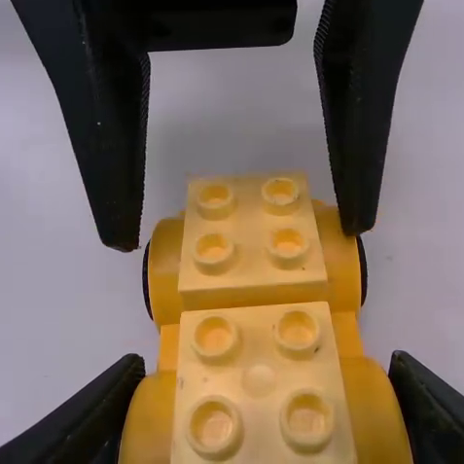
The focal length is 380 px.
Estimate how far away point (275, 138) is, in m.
0.177
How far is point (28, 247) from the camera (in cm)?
14.4
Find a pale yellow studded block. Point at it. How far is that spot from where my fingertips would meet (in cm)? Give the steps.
Where the fingertips would meet: at (265, 375), depth ≈ 9.5 cm
Pale yellow studded block: at (252, 249), depth ≈ 8.6 cm
Forward = object depth - fingertip depth = 8.6 - 9.5 = -0.9 cm
Right of the fingertips ≈ -0.3 cm
Down from the fingertips ≈ -3.2 cm
Straight-line distance = √(forward² + right² + down²) = √((-0.9)² + (-0.3)² + (-3.2)²) = 3.3 cm
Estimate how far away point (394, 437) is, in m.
0.072
